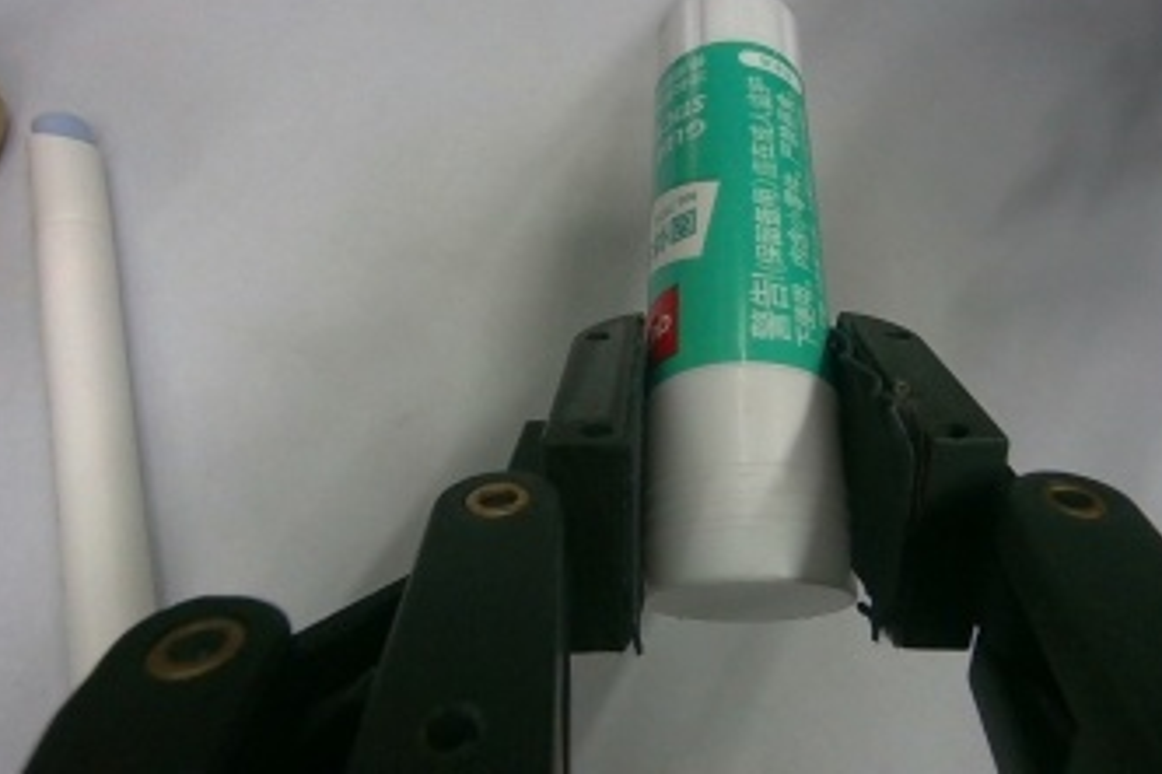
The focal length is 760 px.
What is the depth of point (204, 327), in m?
0.15
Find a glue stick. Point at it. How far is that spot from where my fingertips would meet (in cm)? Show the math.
Where the fingertips would meet: pixel (733, 405), depth ≈ 11.4 cm
Glue stick: pixel (747, 523), depth ≈ 7.4 cm
Ahead = object depth - fingertip depth = 7.4 - 11.4 = -4.0 cm
Right of the fingertips ≈ -0.2 cm
Down from the fingertips ≈ 0.9 cm
Straight-line distance = sqrt(ahead^2 + right^2 + down^2) = sqrt((-4.0)^2 + (-0.2)^2 + 0.9^2) = 4.1 cm
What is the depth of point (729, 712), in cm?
13.8
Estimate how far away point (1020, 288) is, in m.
0.18
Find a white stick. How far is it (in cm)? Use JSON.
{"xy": [92, 432], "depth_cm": 13.5}
